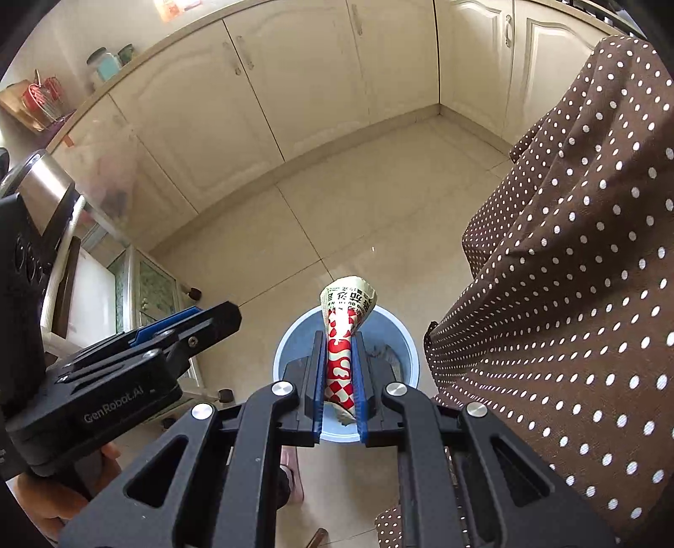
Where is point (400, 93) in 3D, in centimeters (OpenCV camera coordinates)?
(29.2, -81.4, 93.7)

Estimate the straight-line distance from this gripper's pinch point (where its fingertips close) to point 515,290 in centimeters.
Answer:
11.7

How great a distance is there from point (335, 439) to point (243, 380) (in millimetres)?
432

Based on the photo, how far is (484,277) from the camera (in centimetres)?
17.3

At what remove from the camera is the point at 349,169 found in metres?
1.007

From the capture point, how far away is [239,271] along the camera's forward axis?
2.863ft

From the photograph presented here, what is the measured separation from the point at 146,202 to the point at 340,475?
111.5cm

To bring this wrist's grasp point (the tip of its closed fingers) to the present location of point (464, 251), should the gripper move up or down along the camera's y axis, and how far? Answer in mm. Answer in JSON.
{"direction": "up", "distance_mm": 71}

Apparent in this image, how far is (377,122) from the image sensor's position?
102.9cm

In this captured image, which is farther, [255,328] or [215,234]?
[215,234]

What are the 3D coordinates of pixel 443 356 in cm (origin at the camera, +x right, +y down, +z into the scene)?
(15.4, 11.6, 33.6)

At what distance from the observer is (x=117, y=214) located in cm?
61.4

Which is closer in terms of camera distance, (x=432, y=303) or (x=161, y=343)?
(x=161, y=343)

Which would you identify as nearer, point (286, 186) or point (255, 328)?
point (255, 328)

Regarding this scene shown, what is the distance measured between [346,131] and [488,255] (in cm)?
96.0

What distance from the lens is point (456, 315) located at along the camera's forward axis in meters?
0.248

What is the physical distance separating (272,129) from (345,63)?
38.7 centimetres

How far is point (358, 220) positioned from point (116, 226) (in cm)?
77.3

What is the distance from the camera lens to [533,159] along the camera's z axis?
0.507 feet

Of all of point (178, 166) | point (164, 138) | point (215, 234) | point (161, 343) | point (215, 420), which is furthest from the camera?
point (215, 234)

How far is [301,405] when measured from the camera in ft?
0.241

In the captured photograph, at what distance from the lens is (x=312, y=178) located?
102.1cm

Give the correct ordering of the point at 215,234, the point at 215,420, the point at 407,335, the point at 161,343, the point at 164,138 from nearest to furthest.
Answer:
the point at 215,420 → the point at 161,343 → the point at 407,335 → the point at 164,138 → the point at 215,234

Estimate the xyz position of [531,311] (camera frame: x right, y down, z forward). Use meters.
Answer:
(0.125, 0.023, 0.130)

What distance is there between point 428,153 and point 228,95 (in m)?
0.820

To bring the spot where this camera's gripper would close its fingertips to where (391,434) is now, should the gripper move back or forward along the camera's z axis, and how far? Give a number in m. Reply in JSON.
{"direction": "back", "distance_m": 0.068}

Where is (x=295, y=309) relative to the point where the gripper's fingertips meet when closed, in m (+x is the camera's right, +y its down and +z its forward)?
(-0.117, 0.064, 0.628)
